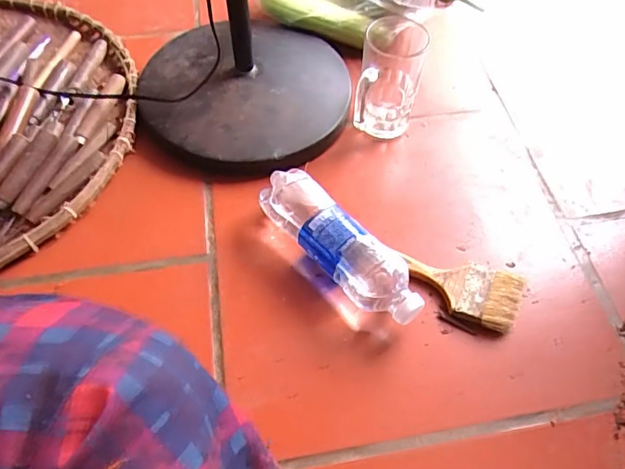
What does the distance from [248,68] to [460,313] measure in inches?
15.89

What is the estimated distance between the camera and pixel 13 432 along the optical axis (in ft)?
0.88

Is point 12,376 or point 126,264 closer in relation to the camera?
point 12,376

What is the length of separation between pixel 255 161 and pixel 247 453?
34.9 centimetres

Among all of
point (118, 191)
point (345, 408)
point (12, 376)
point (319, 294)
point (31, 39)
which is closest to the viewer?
point (12, 376)

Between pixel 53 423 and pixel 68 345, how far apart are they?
43 mm

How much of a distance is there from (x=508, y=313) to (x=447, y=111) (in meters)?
0.32

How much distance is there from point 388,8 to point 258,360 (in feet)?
1.68

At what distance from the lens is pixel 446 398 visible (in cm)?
46.9

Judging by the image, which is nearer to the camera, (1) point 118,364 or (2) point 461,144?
(1) point 118,364

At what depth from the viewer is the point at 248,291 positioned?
0.54m

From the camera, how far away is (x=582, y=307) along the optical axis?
53.2 centimetres

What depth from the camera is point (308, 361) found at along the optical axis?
0.49 metres

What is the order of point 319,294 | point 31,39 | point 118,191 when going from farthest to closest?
point 31,39, point 118,191, point 319,294

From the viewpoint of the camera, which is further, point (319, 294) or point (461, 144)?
point (461, 144)

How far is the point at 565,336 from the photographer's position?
0.51 metres

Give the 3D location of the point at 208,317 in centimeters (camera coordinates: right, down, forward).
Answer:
(-10.3, 8.4, 51.7)

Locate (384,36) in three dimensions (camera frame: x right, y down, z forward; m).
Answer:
(0.108, -0.293, 0.757)

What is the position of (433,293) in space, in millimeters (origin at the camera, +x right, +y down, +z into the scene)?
(128, 62, 532)

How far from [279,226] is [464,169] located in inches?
9.64

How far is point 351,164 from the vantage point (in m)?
0.64

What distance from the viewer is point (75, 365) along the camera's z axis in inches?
11.16

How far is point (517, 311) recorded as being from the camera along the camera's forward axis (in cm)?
51.4
